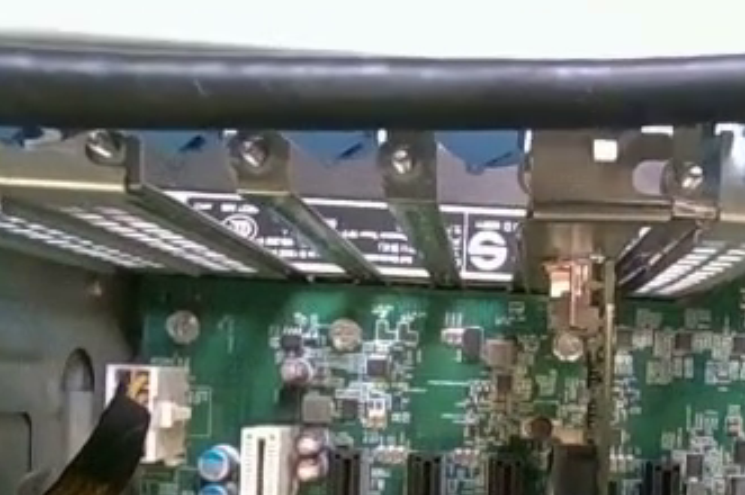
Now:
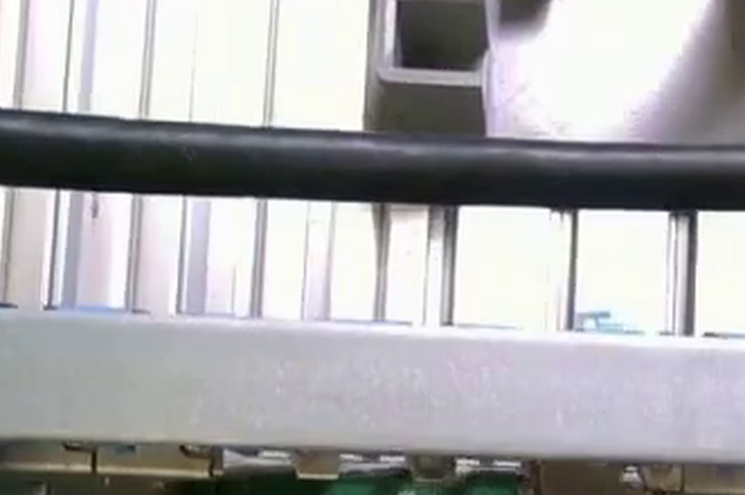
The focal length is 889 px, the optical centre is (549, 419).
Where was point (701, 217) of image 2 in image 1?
hidden
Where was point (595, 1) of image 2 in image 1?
out of view
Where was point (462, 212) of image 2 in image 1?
out of view
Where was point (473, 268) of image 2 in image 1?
hidden
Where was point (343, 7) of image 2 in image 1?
out of view
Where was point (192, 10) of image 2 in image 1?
out of view
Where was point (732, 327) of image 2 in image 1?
out of view
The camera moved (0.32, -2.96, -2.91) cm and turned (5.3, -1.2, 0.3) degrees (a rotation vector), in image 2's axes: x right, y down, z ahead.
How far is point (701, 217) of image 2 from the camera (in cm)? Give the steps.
In image 1: hidden, so can't triangulate
Estimated depth ≈ 29.6 cm
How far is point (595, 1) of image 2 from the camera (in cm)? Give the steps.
In image 1: out of view, so can't triangulate
Estimated depth ≈ 28.7 cm
